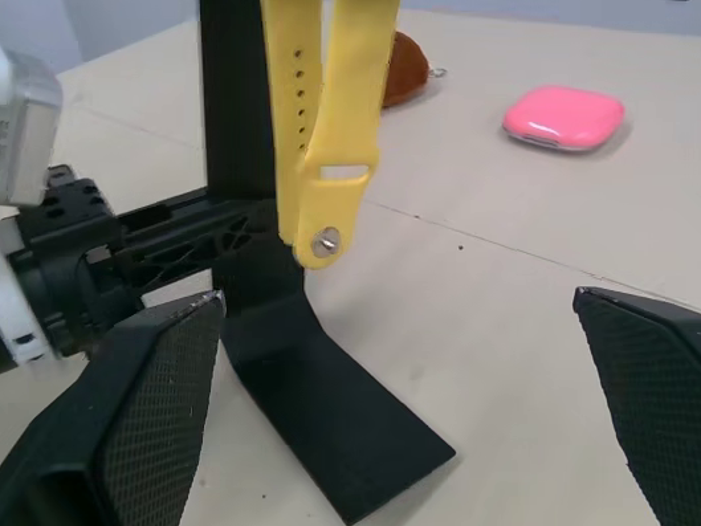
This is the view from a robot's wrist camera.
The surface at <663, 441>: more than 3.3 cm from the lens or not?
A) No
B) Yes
B
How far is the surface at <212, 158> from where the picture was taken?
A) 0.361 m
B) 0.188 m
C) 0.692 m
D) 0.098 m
B
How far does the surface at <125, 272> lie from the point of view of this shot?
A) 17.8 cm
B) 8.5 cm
A
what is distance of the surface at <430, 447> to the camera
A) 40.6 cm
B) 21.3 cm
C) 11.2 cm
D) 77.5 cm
B
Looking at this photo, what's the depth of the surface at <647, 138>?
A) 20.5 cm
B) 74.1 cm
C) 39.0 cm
C
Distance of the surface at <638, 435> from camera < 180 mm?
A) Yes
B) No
A
